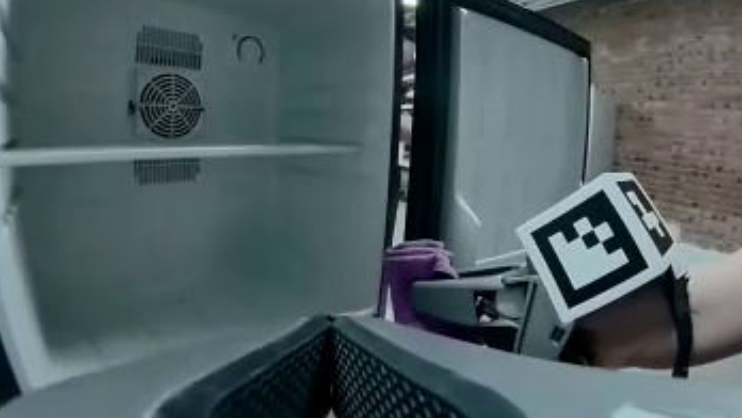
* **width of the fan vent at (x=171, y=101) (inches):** 3
